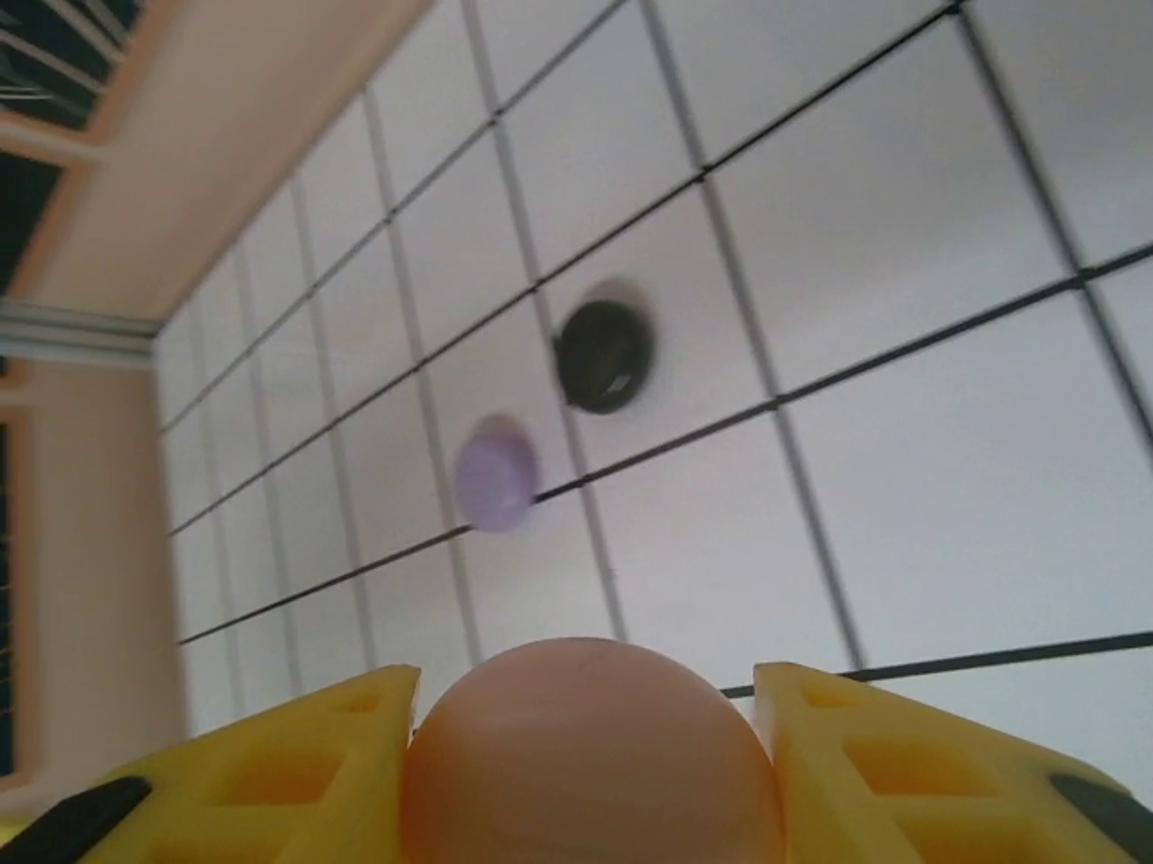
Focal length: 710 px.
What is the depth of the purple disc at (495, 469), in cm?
34.4
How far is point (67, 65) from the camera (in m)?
0.442
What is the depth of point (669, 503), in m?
0.296
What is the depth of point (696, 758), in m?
0.078
